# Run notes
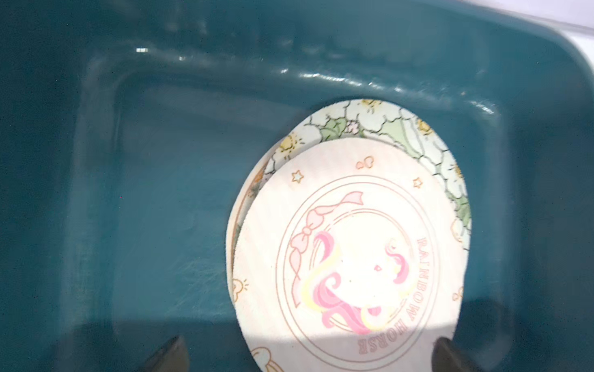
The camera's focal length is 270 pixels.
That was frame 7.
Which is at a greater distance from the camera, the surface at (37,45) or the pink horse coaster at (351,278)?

I think the pink horse coaster at (351,278).

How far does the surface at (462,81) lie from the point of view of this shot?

20.8 cm, roughly.

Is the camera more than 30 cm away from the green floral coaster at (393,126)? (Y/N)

N

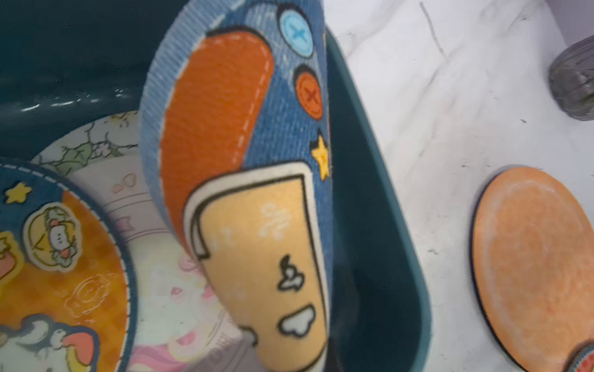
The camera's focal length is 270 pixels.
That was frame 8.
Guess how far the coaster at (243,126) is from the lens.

6.7 cm or so.

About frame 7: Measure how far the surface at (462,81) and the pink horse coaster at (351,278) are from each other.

About 16.7 cm.

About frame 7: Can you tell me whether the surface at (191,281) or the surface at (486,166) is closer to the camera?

Closer: the surface at (191,281)

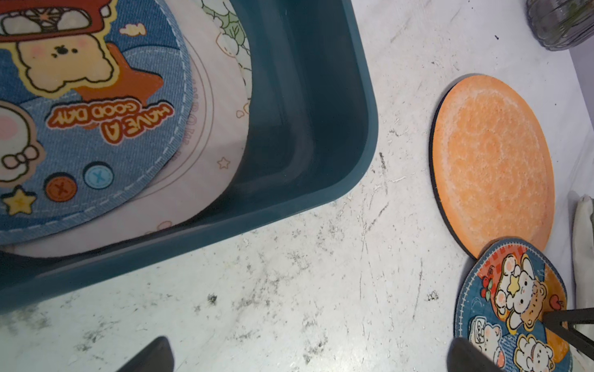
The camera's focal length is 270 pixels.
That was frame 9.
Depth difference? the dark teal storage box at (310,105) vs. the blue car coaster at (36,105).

The dark teal storage box at (310,105) is 6.5 cm farther back.

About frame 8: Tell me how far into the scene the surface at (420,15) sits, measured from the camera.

Its depth is about 32.2 cm.

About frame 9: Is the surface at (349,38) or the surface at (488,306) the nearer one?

Closer: the surface at (349,38)

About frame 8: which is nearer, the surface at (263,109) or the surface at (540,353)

The surface at (263,109) is closer.

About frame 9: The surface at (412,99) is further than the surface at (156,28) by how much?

9.2 cm.

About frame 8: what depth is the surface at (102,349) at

Around 15.5 cm.

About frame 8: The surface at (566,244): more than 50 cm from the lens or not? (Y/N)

N

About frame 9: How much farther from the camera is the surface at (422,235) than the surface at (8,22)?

10.0 cm.

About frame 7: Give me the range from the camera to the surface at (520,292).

Close to 20.8 cm.

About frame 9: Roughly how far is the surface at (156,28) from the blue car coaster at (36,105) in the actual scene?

About 7.8 cm apart.

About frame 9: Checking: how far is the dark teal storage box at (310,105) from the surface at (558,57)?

About 44.5 cm apart.

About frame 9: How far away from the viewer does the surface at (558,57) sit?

About 39.7 cm from the camera.

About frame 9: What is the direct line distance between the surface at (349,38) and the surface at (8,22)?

It comes to 18.3 cm.

